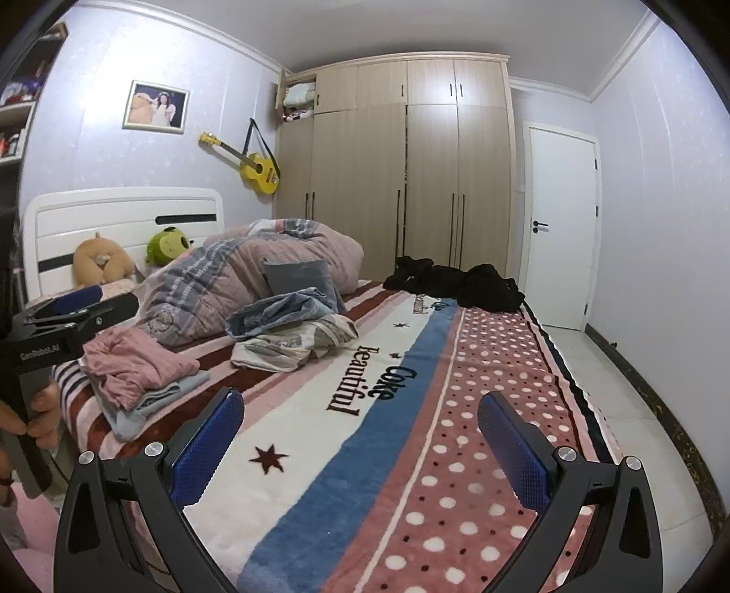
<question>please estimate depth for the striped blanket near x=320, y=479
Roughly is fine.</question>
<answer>Approximately 294 millimetres.</answer>
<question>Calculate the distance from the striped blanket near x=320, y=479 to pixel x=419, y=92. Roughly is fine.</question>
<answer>Approximately 2513 millimetres.</answer>
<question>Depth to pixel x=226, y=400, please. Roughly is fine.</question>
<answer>Approximately 96 millimetres.</answer>
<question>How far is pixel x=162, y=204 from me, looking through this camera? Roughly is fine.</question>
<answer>Approximately 1334 millimetres.</answer>
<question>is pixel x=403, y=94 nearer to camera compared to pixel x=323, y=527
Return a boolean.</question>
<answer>False</answer>
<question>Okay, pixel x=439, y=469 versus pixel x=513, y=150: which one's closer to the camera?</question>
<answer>Pixel x=439, y=469.</answer>
